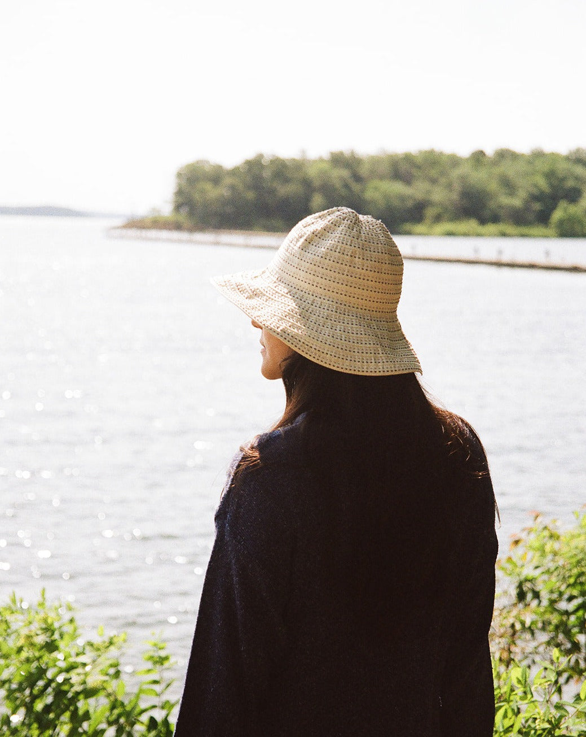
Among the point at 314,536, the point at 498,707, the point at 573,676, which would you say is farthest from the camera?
the point at 573,676

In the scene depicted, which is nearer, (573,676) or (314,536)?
(314,536)

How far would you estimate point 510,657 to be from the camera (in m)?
3.27

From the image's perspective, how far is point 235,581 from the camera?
120 cm

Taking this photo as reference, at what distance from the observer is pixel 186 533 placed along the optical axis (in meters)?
10.5

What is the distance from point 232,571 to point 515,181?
74000 millimetres

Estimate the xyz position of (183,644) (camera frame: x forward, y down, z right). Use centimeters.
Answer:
(716, 225, -90)

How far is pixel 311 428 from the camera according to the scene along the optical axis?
123 centimetres

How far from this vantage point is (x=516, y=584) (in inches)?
131

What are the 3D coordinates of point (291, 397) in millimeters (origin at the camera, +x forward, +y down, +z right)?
(1328, 44, -2)

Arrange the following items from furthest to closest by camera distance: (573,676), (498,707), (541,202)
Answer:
1. (541,202)
2. (573,676)
3. (498,707)

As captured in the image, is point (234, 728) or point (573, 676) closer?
point (234, 728)

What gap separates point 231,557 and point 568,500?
36.6ft

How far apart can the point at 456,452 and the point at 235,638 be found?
428 millimetres

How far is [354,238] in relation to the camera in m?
1.35

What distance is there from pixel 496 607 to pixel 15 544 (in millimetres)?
7752

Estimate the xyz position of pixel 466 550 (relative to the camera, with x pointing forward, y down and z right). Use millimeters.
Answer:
(1354, 281, 268)

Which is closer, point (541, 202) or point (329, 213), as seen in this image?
point (329, 213)

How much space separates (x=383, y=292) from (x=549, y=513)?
10107mm

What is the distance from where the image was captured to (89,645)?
2314mm

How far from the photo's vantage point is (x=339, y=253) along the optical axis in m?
1.34

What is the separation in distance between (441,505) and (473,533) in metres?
0.10

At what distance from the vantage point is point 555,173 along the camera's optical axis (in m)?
67.8
